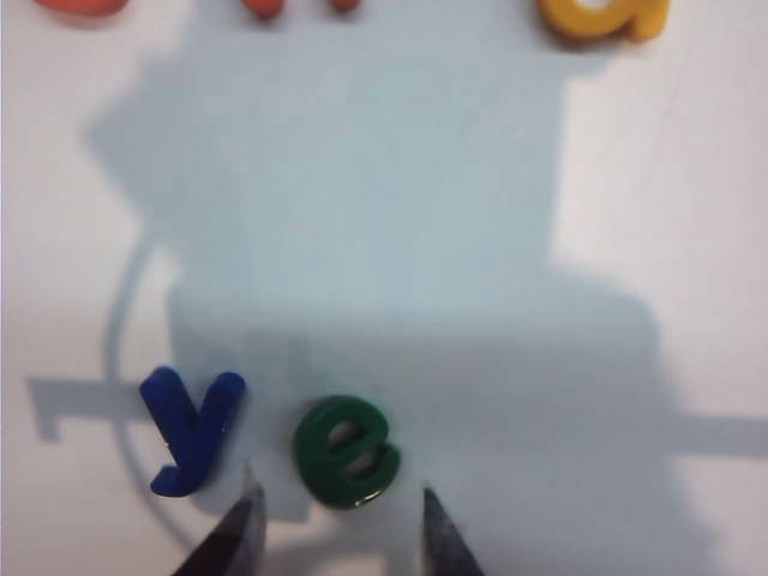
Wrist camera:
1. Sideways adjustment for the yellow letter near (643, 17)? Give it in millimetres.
right: 52 millimetres
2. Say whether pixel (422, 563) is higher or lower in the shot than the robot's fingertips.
lower
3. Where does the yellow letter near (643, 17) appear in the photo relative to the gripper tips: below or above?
above
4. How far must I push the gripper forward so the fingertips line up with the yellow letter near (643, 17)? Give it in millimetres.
43 millimetres
